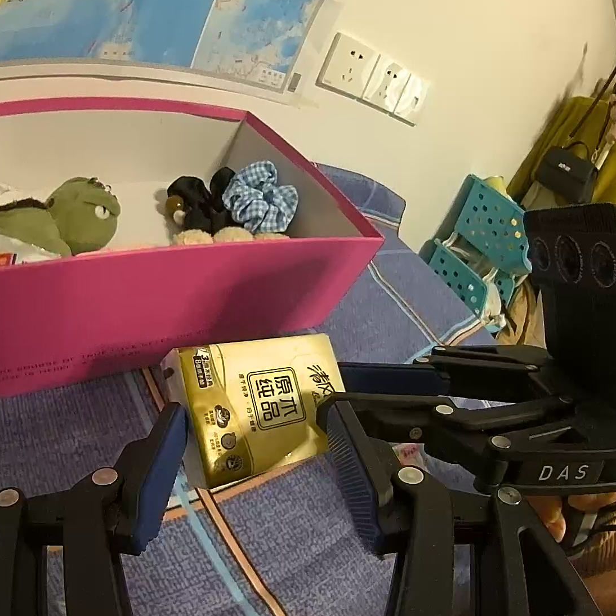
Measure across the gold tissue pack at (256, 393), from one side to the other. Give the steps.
True size ~ 4.9 cm
Edges: (244, 341), (273, 467)
Size in pixels = sqrt((273 - 244)**2 + (467 - 341)**2) = 129 px
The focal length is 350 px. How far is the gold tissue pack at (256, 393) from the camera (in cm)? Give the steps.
Depth = focal length * true size / size in pixels = 350 * 4.9 / 129 = 13.3 cm
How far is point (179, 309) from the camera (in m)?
0.194
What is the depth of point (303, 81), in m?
0.379
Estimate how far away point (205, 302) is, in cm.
20.1
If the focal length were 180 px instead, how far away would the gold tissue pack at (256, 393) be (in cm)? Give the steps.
Depth = focal length * true size / size in pixels = 180 * 4.9 / 129 = 6.8 cm
